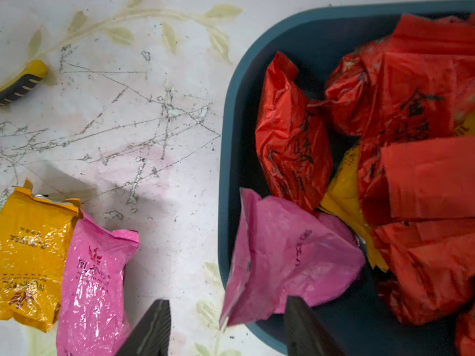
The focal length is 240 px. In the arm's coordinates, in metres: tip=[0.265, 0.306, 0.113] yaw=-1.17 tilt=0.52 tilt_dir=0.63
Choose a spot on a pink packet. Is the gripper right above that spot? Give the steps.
Pink packet: at (95, 325)
Spot straight below the gripper: (228, 303)
Error right in the picture ~ -0.103 m
Error up in the picture ~ -0.050 m
Picture right, in the arm's axes = (cos(yaw), sin(yaw)) = (cos(-1.17), sin(-1.17)) = (0.390, -0.921)
Picture up, in the arm's axes = (-sin(yaw), cos(yaw)) = (0.921, 0.390)
Move = error right * picture right + error up * picture up = -0.103 * (0.390, -0.921) + (-0.050) * (0.921, 0.390) = (-0.086, 0.075) m
New position = tip + move = (0.265, 0.306) + (-0.086, 0.075) = (0.179, 0.381) m
Length of the move = sqrt((-0.086)**2 + 0.075**2) = 0.114 m
Lined up (within 0.02 m)? 0.114 >= 0.02, so no
